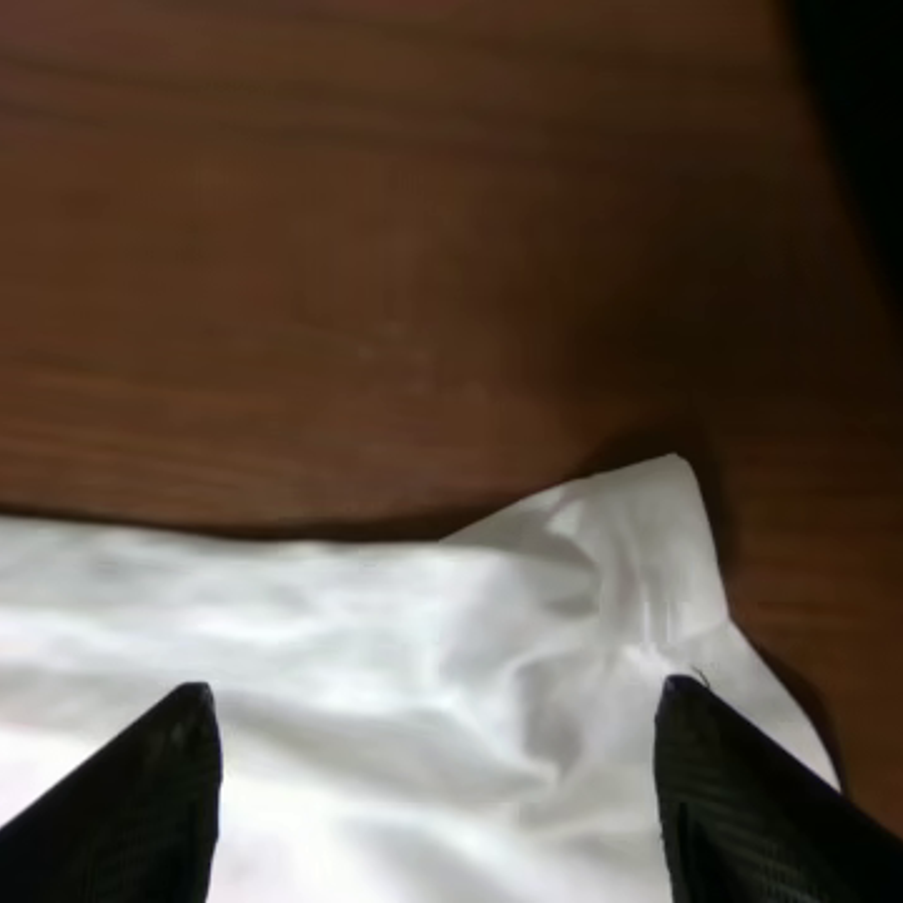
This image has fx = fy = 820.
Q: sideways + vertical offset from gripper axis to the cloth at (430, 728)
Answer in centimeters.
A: 0.1 left and 7.1 down
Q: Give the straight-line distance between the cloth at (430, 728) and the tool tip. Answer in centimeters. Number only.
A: 10.6
